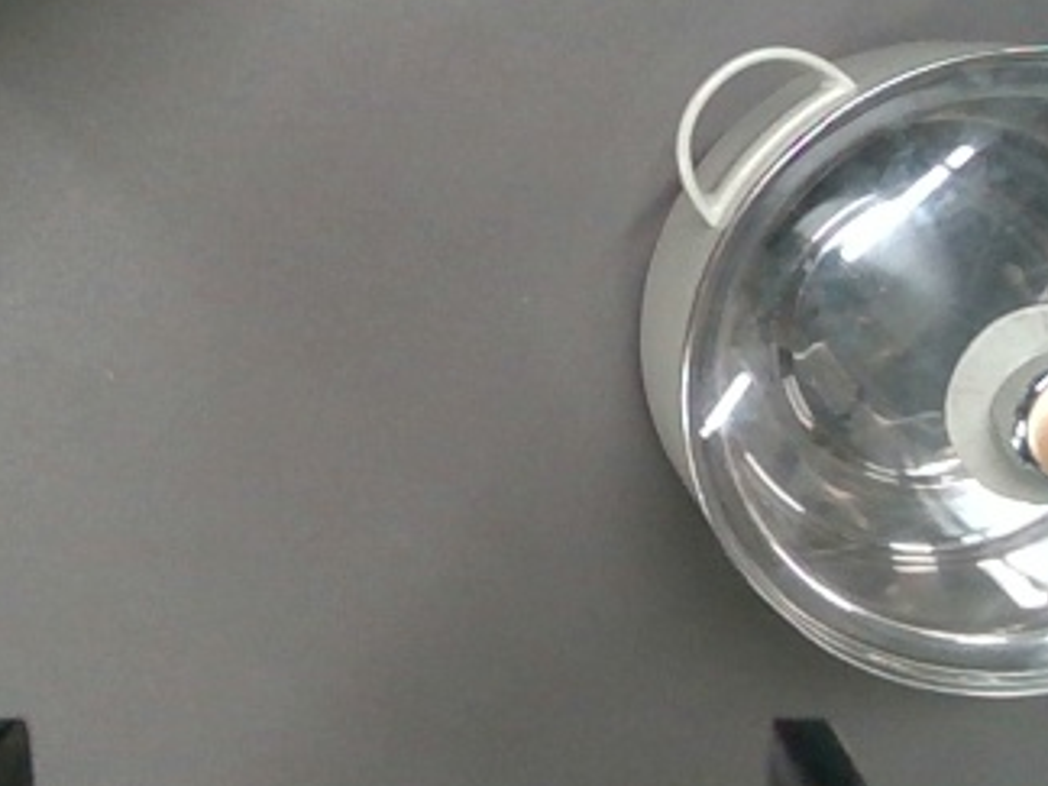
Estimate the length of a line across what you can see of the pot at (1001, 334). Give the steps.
Actual size ≈ 23.8 cm
Edge pixels: (996, 46), (996, 693)
Apparent size = 693 − 46 = 647 px
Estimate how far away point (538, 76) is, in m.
0.567
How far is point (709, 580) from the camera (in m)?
0.608
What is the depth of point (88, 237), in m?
0.586
